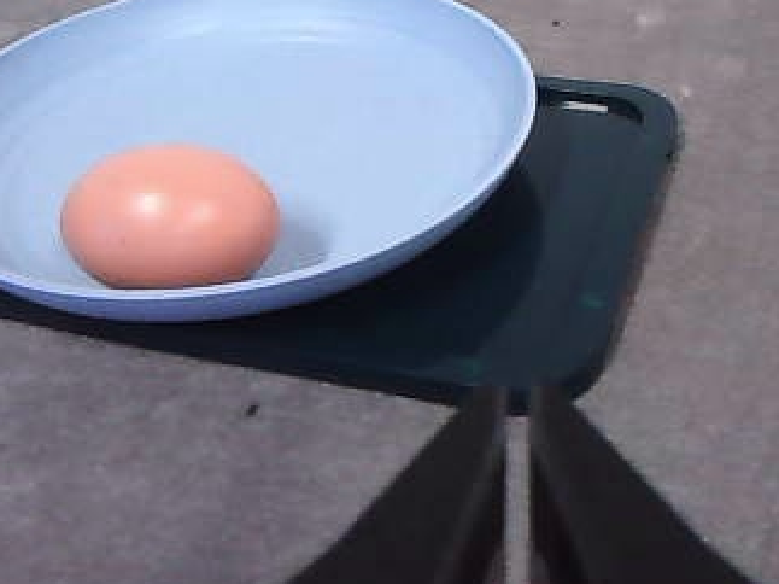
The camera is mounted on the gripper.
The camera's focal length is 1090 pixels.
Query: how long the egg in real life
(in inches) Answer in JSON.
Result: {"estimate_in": 2.3}
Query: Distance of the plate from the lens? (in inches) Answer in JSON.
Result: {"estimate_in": 15.7}
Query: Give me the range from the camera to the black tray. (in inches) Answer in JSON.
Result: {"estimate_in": 12.9}
